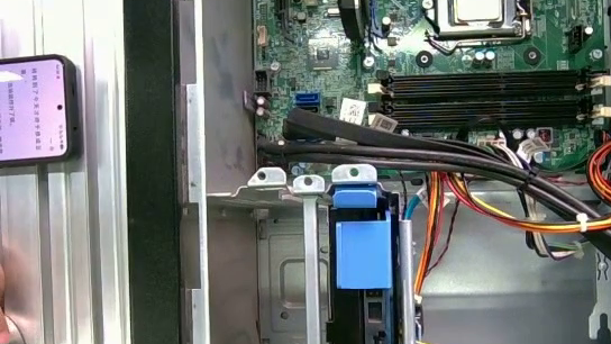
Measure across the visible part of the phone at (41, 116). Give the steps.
Actual span ≈ 7.9 cm
Opposite edges: (41, 55), (41, 162)
Apparent span = 162 − 55 = 107 px
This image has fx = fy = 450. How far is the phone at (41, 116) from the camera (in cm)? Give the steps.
Distance from the camera = focal length × actual span / apparent span = 450 × 7.9 / 107 = 33.2 cm
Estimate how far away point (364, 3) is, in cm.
26.8
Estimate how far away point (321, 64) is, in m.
0.312
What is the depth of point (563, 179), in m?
0.310
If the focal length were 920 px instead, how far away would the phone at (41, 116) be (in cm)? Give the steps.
Distance from the camera = focal length × actual span / apparent span = 920 × 7.9 / 107 = 67.9 cm
